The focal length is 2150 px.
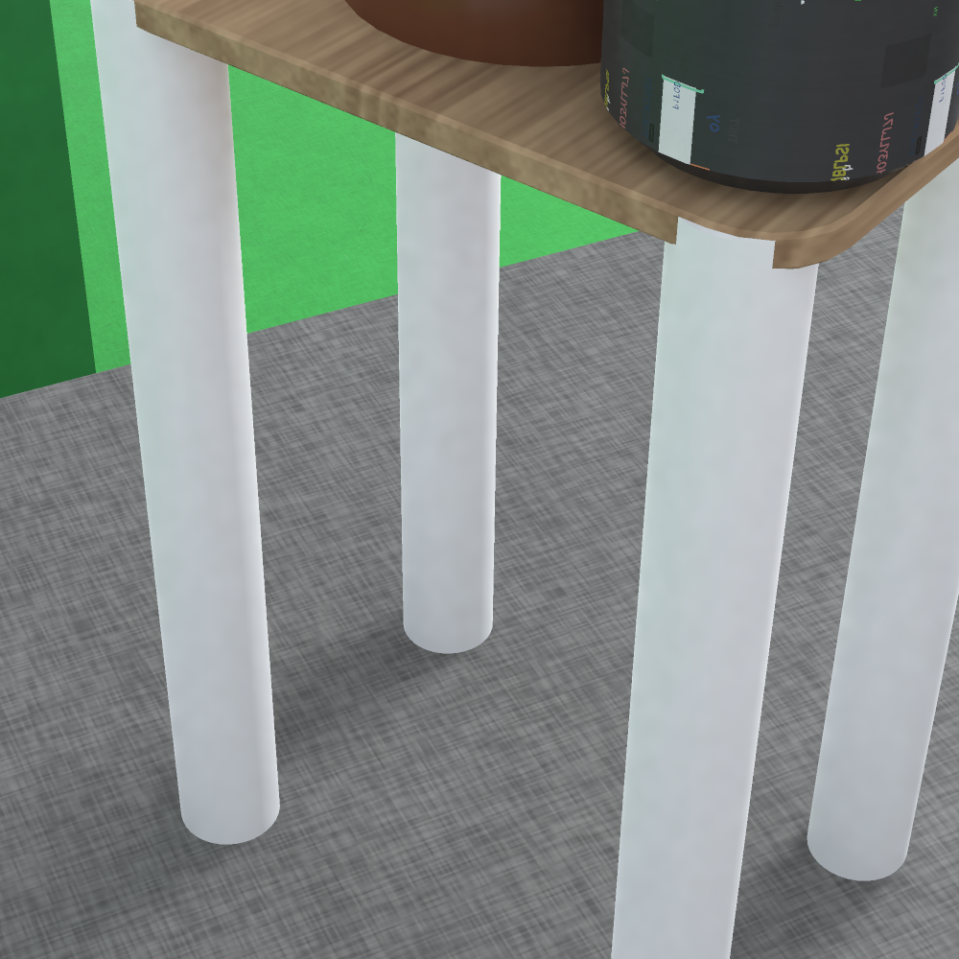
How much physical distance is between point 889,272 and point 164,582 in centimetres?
40.5

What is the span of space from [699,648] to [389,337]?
1.306 ft

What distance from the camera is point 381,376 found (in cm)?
80.8

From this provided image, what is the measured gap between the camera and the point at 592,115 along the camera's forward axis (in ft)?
1.379

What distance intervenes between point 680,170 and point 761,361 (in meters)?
0.039

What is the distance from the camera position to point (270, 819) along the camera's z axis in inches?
24.79

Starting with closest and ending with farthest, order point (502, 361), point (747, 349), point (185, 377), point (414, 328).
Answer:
point (747, 349)
point (185, 377)
point (414, 328)
point (502, 361)

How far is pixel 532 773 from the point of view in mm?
649

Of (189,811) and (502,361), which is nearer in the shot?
(189,811)

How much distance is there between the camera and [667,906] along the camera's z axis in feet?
1.643

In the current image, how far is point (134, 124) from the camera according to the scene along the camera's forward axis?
47.9cm

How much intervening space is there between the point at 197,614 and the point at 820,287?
0.375m

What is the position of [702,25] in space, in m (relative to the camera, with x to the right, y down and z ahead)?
(0.039, -0.080, 0.377)

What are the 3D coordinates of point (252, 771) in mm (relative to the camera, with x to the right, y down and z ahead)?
(-65, 83, 611)

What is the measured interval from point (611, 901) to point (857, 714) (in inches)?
3.58

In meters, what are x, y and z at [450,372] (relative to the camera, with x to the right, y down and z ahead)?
(-0.008, -0.031, 0.621)

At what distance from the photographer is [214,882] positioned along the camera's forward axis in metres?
0.614

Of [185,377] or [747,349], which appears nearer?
[747,349]

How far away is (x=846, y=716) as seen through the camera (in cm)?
58.4

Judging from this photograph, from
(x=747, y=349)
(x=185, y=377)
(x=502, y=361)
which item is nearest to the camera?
(x=747, y=349)

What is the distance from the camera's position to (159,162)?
1.588ft

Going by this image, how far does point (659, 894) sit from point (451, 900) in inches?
4.86
